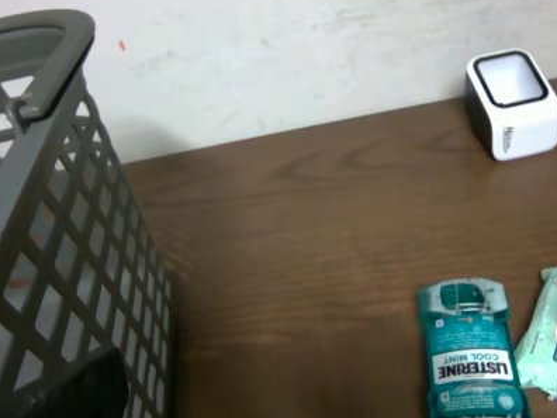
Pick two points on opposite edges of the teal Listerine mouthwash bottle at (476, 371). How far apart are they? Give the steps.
Real size ≈ 6.3 cm
Opposite edges: (431, 378), (514, 366)
Size in the image = √((514 − 431)² + (378 − 366)²) = 84 px
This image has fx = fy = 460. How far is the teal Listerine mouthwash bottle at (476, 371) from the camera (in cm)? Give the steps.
Distance from the camera = focal length × real size / size in the image = 460 × 6.3 / 84 = 34.5 cm
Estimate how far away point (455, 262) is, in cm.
46.0
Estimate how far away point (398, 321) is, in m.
0.422
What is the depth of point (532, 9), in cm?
60.6
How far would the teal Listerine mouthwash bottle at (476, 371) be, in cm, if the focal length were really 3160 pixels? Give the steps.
Distance from the camera = focal length × real size / size in the image = 3160 × 6.3 / 84 = 237.0 cm
